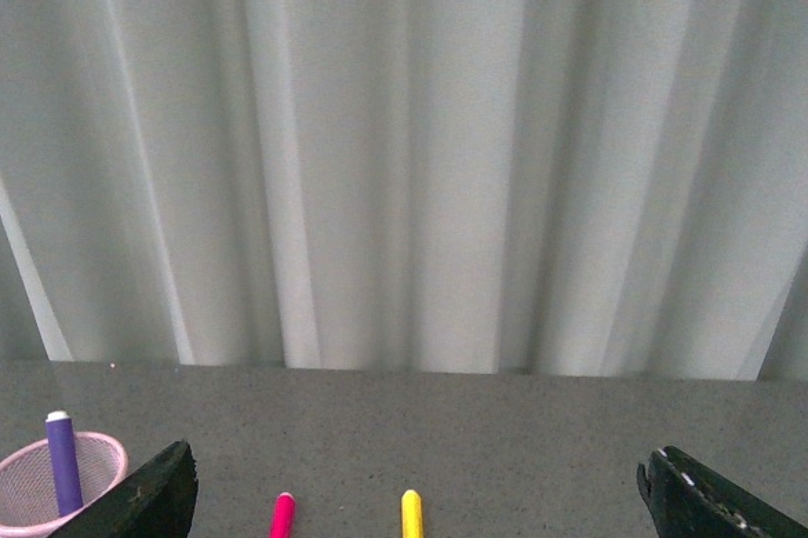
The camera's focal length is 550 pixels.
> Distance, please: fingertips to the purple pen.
0.345 m
